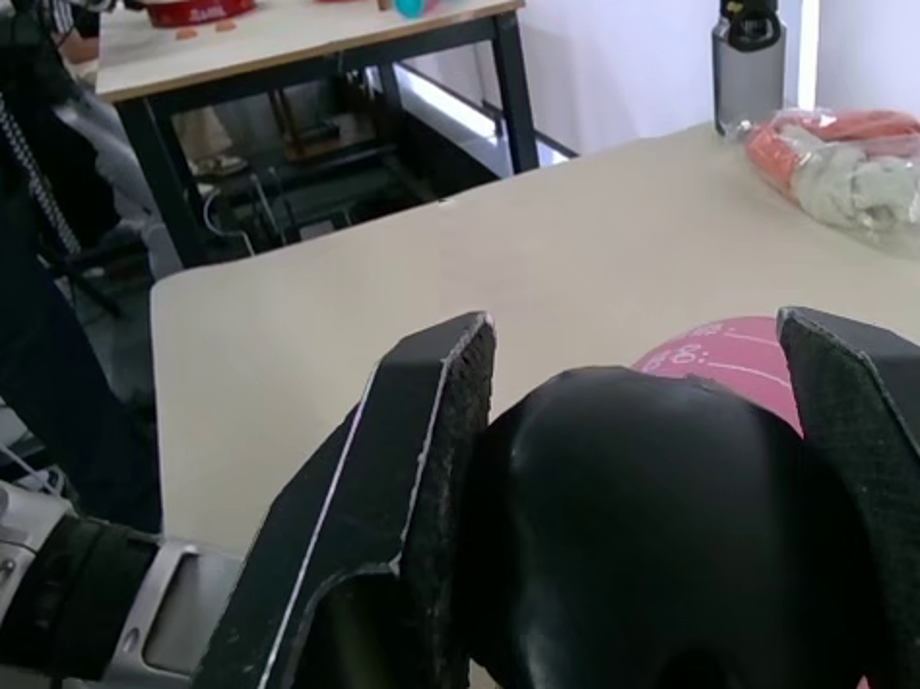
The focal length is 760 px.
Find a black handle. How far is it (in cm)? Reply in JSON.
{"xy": [651, 548], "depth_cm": 6.5}
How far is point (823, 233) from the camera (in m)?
0.717
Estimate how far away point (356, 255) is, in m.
0.809
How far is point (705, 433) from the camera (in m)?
0.076
